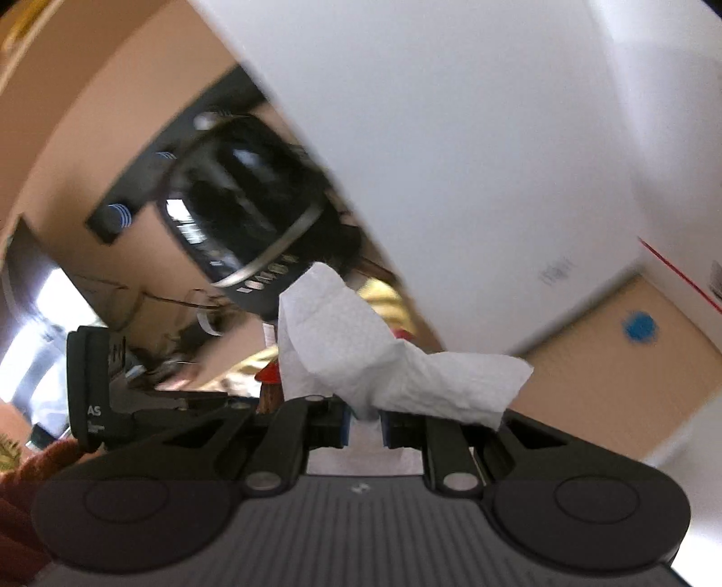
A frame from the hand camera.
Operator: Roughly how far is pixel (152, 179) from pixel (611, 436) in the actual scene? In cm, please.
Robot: Measured point to point, pixel (152, 179) and pixel (611, 436) are 72.1 centimeters apart.
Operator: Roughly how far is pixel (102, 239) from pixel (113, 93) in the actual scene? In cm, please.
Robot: Measured point to point, pixel (102, 239) and pixel (113, 93) are 30.2 centimeters apart.
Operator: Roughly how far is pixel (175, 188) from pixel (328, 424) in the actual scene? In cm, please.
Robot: Measured point to point, pixel (175, 188) and pixel (328, 424) are 36.7 centimeters apart.
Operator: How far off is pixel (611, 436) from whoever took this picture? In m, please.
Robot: Pixel (611, 436) appears at a camera distance of 0.180 meters.
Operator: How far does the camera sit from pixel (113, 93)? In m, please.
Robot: Pixel (113, 93) is at a depth of 0.382 meters.
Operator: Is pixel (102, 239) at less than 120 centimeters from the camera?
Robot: Yes.
